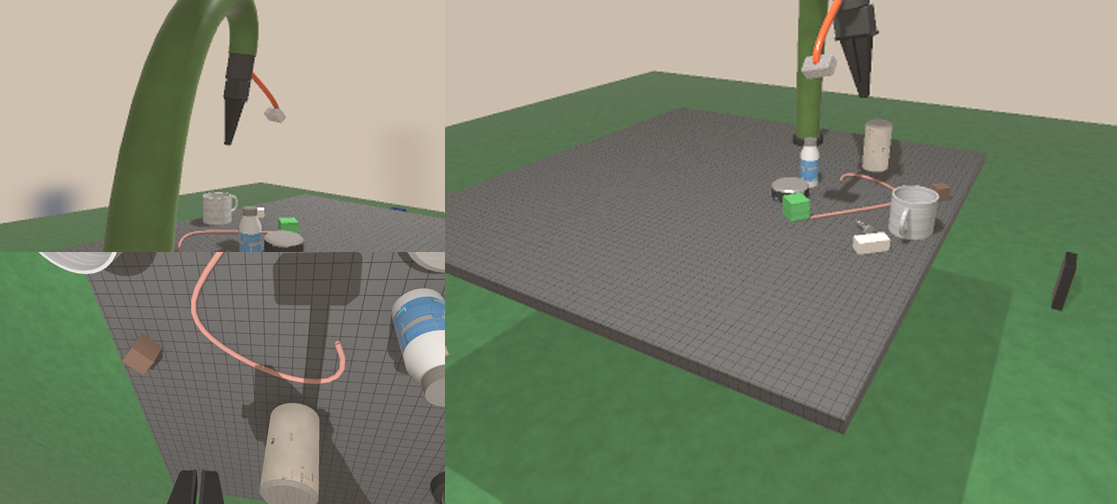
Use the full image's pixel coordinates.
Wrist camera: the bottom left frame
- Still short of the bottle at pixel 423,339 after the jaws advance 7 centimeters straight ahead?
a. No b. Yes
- b
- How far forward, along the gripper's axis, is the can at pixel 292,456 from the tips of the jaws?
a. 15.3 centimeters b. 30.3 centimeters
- a
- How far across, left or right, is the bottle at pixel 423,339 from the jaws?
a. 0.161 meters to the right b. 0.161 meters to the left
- a
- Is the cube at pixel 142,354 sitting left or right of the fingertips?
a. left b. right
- a
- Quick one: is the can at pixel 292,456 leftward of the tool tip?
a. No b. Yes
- a
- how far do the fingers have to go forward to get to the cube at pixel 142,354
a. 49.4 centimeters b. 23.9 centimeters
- b
